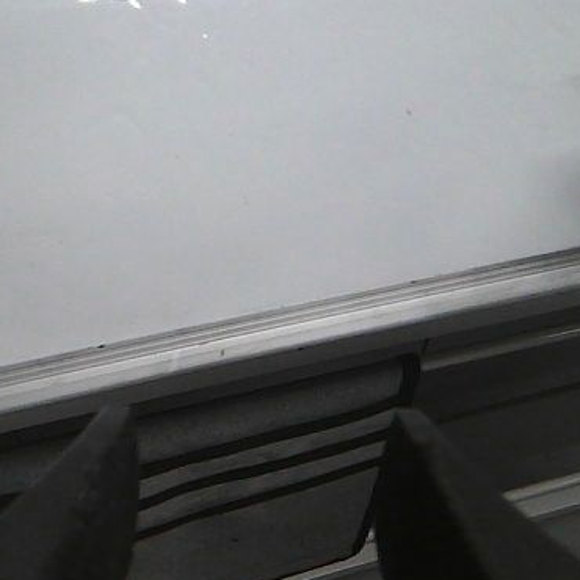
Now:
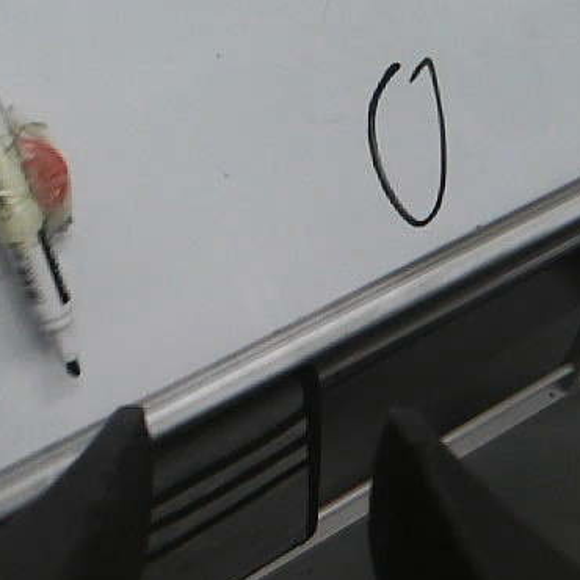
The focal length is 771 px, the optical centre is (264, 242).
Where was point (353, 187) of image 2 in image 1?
[522, 157]
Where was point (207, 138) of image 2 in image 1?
[400, 69]
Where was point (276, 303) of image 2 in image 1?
[420, 253]
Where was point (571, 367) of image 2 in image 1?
out of view
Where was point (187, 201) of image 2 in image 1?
[365, 126]
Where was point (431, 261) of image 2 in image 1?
[579, 256]
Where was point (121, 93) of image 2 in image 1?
[334, 3]
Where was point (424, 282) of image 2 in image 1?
[567, 275]
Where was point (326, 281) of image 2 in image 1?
[473, 245]
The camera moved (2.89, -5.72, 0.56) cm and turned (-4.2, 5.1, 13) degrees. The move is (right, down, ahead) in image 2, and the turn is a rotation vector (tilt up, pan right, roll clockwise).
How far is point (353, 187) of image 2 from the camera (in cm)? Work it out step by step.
Match in image 1: (522, 157)
Lens distortion: small
Corrected for the turn = (522, 157) rotated by (4.2, -5.1, -13) degrees = (420, 55)
Parallax in y = 55 - 187 = -132 px
Pixels from centre = 55 - 242 = -187 px
Depth = (focal length * move down - pixels from centre * move ahead) / parallax = (771 * (-5.72) - (-187) * 0.56) / (-132) = (-4410.12 - (-104.72)) / (-132) = -4305.4 / (-132) = 32.6 cm
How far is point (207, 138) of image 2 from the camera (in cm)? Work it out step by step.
Match in image 1: (400, 69)
Lens distortion: small
Corrected for the turn = (400, 69) rotated by (4.2, -5.1, -13) degrees = (284, -8)
Parallax in y = -8 - 138 = -146 px
Pixels from centre = -8 - 242 = -250 px
Depth = (focal length * move down - pixels from centre * move ahead) / parallax = (771 * (-5.72) - (-250) * 0.56) / (-146) = (-4410.12 - (-140)) / (-146) = -4270.12 / (-146) = 29.2 cm
